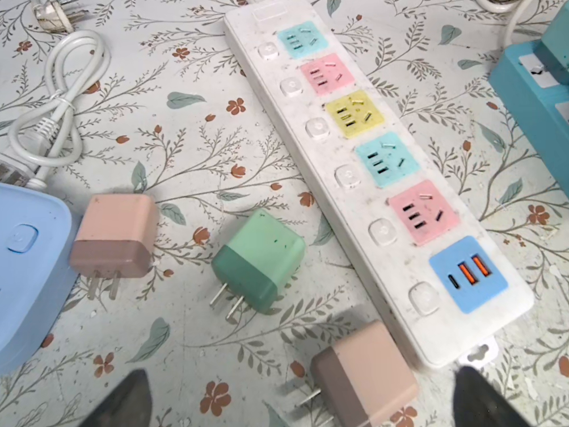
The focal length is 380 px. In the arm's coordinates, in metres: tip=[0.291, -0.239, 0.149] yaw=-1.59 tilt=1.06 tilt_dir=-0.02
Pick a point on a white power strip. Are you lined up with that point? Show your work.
White power strip: pixel (380, 196)
Where the gripper would land, going straight down: (294, 423)
Offset right in the picture: about 0.056 m
Offset up in the picture: about 0.115 m
Picture right, in the arm's axes = (cos(yaw), sin(yaw)) = (cos(-1.59), sin(-1.59)) = (-0.019, -1.000)
Picture up, in the arm's axes = (-sin(yaw), cos(yaw)) = (1.000, -0.019)
Move = offset right * picture right + offset up * picture up = 0.056 * (-0.019, -1.000) + 0.115 * (1.000, -0.019) = (0.114, -0.058) m
New position = tip + move = (0.291, -0.239) + (0.114, -0.058) = (0.405, -0.297) m
Length of the move = sqrt(0.114^2 + (-0.058)^2) = 0.128 m
Lined up (within 0.02 m)? 0.128 >= 0.02, so no
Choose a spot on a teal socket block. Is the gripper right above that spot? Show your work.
Teal socket block: pixel (539, 108)
Where the gripper would land, going straight down: (294, 423)
Offset right in the picture: about 0.185 m
Offset up in the picture: about 0.188 m
Picture right, in the arm's axes = (cos(yaw), sin(yaw)) = (cos(-1.59), sin(-1.59)) = (-0.019, -1.000)
Picture up, in the arm's axes = (-sin(yaw), cos(yaw)) = (1.000, -0.019)
Move = offset right * picture right + offset up * picture up = 0.185 * (-0.019, -1.000) + 0.188 * (1.000, -0.019) = (0.184, -0.189) m
New position = tip + move = (0.291, -0.239) + (0.184, -0.189) = (0.475, -0.428) m
Length of the move = sqrt(0.184^2 + (-0.189)^2) = 0.264 m
Lined up (within 0.02 m)? 0.264 >= 0.02, so no
